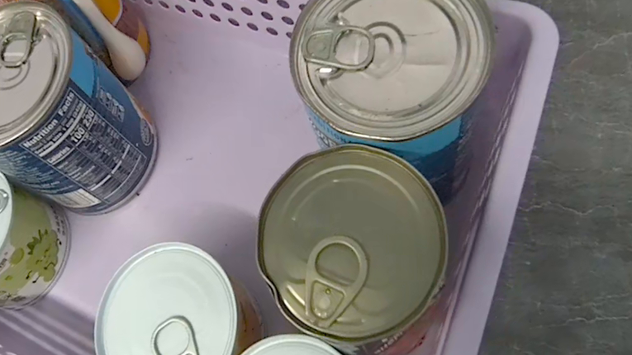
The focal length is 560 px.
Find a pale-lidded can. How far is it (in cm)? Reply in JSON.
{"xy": [394, 38], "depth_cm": 23.8}
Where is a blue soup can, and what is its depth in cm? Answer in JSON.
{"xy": [35, 107], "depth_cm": 27.9}
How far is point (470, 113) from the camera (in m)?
0.227
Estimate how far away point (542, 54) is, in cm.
24.9
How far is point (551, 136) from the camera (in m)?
0.316
